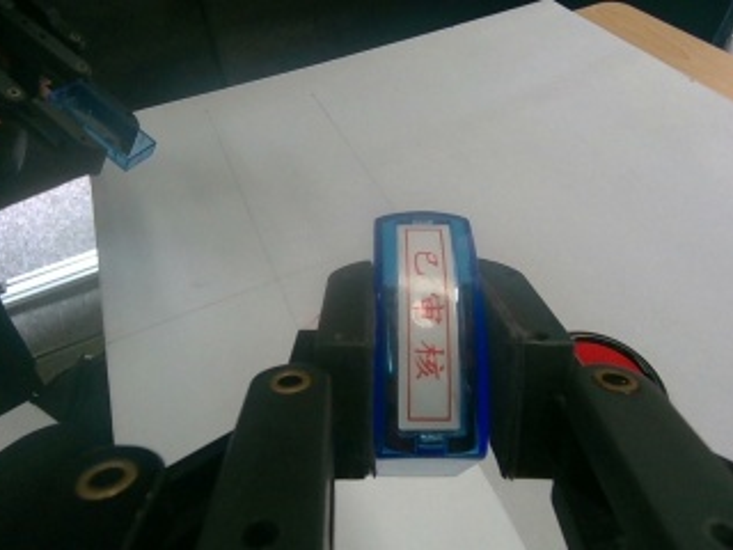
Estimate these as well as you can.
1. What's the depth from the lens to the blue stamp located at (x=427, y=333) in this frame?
about 89mm
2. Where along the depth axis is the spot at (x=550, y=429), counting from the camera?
about 76mm
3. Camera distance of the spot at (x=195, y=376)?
about 276mm
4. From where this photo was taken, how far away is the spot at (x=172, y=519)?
about 60mm
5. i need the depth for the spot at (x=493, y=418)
about 85mm
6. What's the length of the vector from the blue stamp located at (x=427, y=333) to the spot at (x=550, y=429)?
about 25mm
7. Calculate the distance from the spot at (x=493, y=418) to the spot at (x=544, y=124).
about 362mm
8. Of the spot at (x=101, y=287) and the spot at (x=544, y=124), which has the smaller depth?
the spot at (x=101, y=287)
